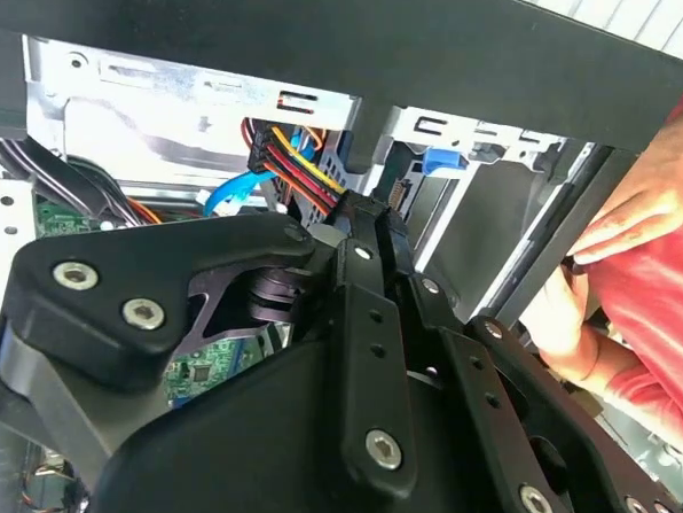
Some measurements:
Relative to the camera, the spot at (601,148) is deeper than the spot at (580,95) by 0.029 m.
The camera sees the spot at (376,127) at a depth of 0.142 m.
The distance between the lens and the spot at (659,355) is 0.644 m.
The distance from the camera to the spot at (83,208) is 0.177 m.
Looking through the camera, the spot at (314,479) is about 0.066 m away.
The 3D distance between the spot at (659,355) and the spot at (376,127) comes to 0.691 m.
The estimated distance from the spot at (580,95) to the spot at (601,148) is 0.039 m.
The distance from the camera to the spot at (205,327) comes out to 0.103 m.
